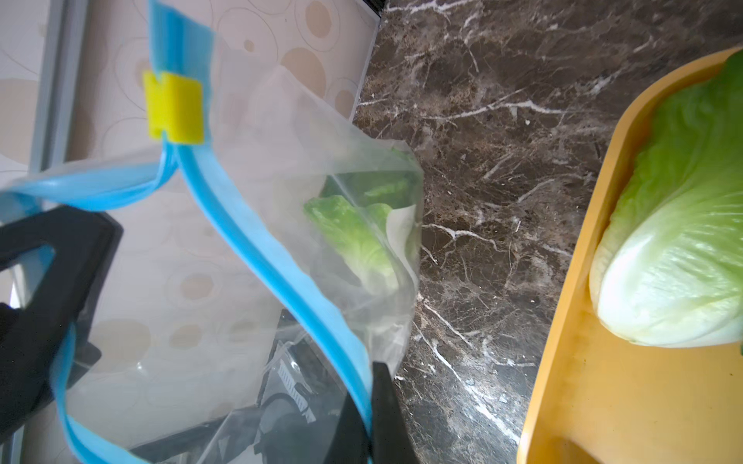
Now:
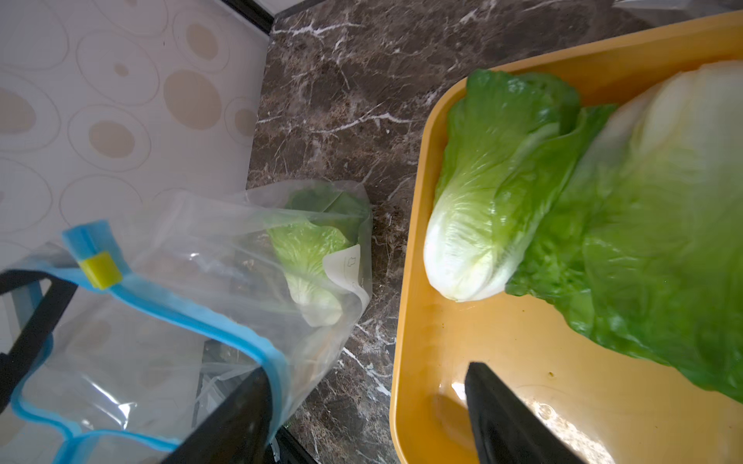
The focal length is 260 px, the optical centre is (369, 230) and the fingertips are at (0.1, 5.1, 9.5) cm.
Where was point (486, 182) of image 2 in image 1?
out of view
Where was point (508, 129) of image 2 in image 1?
out of view
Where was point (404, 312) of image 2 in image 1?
[555, 340]
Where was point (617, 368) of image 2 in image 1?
out of view
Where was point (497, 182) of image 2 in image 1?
out of view
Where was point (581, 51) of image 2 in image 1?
out of view
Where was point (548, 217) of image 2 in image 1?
out of view
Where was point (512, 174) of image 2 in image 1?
out of view
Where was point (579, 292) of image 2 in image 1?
out of view
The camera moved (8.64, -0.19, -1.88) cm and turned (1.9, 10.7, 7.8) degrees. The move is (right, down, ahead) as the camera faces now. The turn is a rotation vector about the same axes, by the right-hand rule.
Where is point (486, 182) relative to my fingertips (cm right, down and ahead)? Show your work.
In image 1: out of view, so can't triangulate
Depth by eye ≈ 18.9 cm
Right of the camera ≈ 8.5 cm
Down from the camera ≈ -3.3 cm
From the fingertips = (right, down, depth) - fingertips = (8.5, -3.3, 18.9) - (0.1, 5.1, 9.5) = (8.4, -8.4, 9.4) cm
Between the fingers? no
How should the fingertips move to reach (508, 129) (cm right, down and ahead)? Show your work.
In image 1: out of view, so can't triangulate
Depth by eye ≈ 17.4 cm
Right of the camera ≈ 9.3 cm
Down from the camera ≈ -6.3 cm
From the fingertips = (right, down, depth) - fingertips = (9.3, -6.3, 17.4) - (0.1, 5.1, 9.5) = (9.2, -11.4, 7.9) cm
Between the fingers? no
